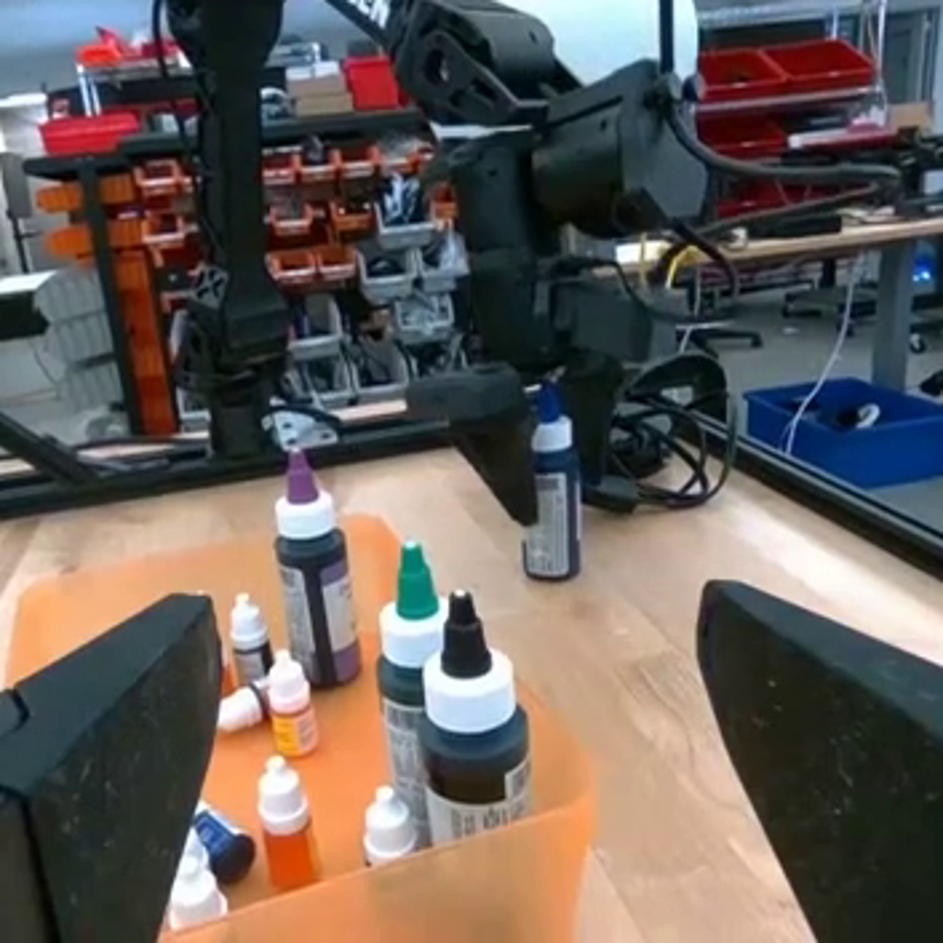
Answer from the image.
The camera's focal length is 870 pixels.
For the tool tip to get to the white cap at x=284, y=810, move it 4.3 cm left, 15.7 cm down and 13.9 cm forward.
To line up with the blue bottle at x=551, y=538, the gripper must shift right.
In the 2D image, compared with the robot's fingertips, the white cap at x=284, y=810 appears lower.
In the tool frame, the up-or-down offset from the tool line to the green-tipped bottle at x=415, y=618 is 8.7 cm down.
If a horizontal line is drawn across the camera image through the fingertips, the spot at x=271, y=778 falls below it.
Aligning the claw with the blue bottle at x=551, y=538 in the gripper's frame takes 8.9 cm right and 16.2 cm down.
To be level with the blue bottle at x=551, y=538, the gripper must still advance 36.4 cm.
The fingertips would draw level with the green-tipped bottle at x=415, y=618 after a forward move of 14.6 cm.
